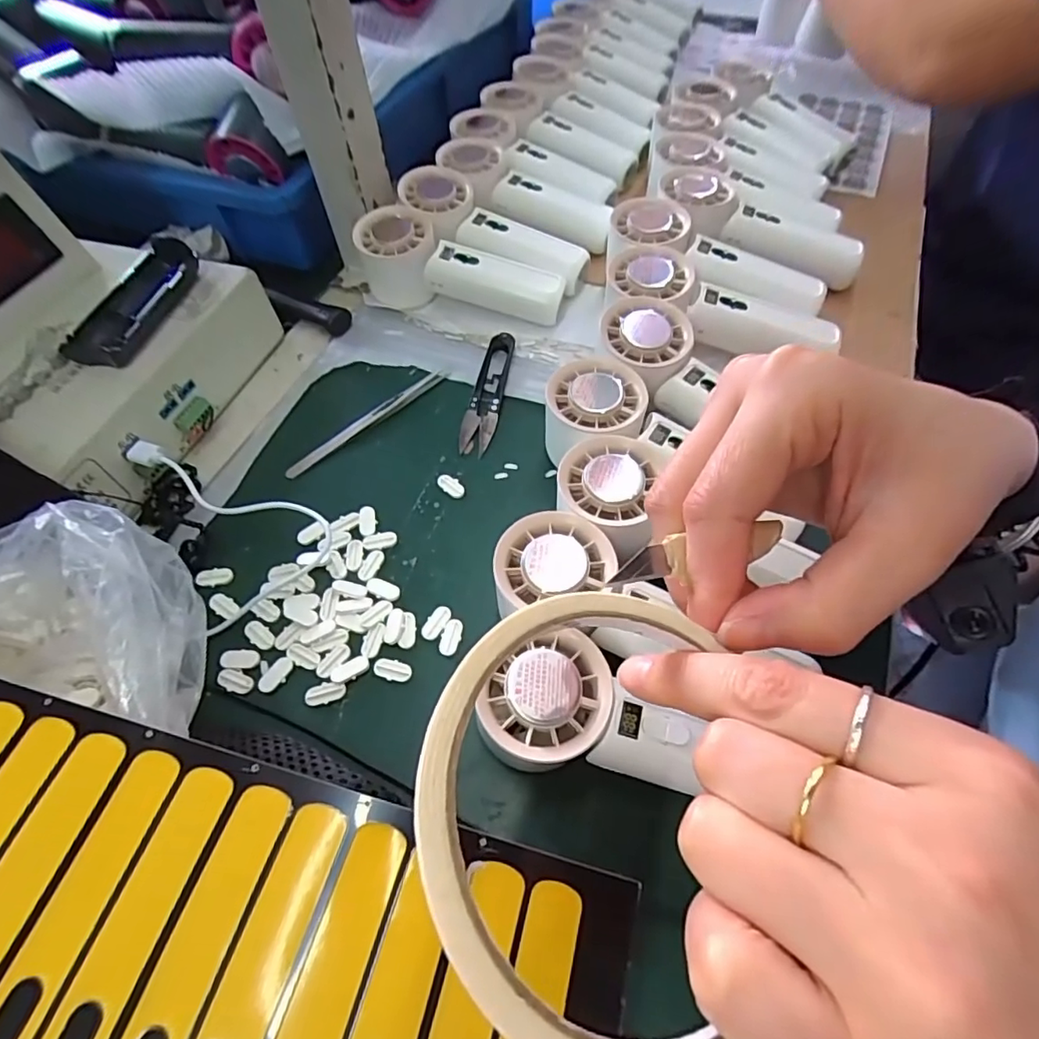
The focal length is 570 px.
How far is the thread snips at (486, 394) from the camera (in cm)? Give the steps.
Edge pixels: (507, 333), (467, 454)
Real size ≈ 8.8 cm
Apparent size = √((507 - 467)² + (454 - 333)²) = 127 px
Depth = focal length × real size / apparent size = 570 × 8.8 / 127 = 39.5 cm
